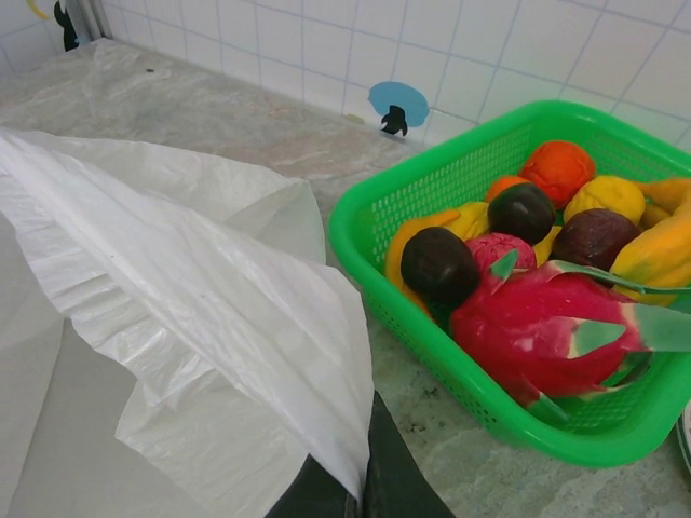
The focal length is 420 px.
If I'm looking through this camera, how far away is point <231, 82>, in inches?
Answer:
About 25.5 inches.
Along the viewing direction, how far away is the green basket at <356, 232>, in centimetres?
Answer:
Looks like 34.6 centimetres.
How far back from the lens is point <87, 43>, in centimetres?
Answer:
69.7 centimetres from the camera.
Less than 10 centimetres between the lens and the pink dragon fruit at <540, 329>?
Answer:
no
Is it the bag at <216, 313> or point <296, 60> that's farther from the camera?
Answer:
That's point <296, 60>.
